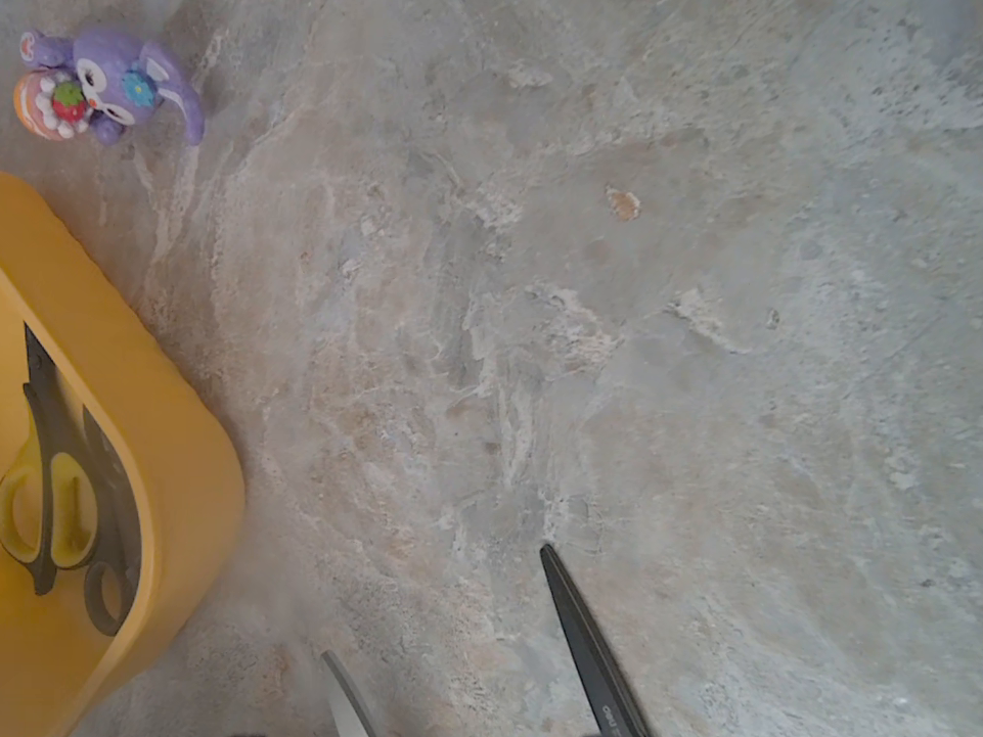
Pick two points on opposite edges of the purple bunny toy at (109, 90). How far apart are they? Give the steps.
Physical span ≈ 4.9 cm
Edge pixels: (109, 27), (109, 144)
Apparent span = 144 - 27 = 117 px
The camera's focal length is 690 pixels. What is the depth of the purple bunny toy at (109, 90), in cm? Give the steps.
Distance from the camera = focal length × physical span / apparent span = 690 × 4.9 / 117 = 28.9 cm
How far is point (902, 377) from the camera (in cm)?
18.9
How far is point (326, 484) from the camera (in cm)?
28.3
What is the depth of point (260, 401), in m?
0.295
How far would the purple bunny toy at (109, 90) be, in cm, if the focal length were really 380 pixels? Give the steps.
Distance from the camera = focal length × physical span / apparent span = 380 × 4.9 / 117 = 15.9 cm
